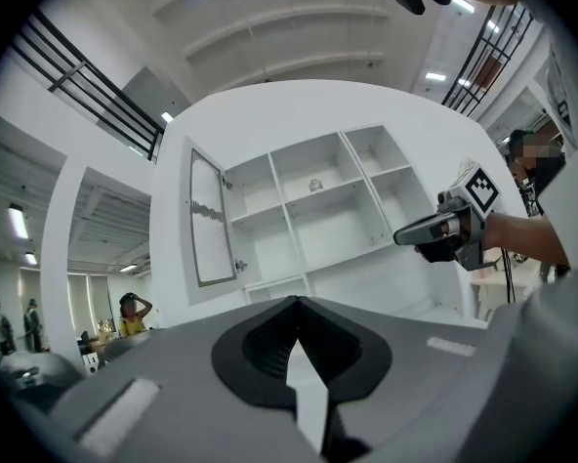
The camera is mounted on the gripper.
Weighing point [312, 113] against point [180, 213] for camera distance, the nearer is point [180, 213].
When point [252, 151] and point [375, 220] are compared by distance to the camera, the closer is point [375, 220].
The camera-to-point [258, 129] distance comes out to 1074 mm.
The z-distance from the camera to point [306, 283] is 576 mm.
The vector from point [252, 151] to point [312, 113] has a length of 603 mm.
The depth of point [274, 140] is 1019 mm.
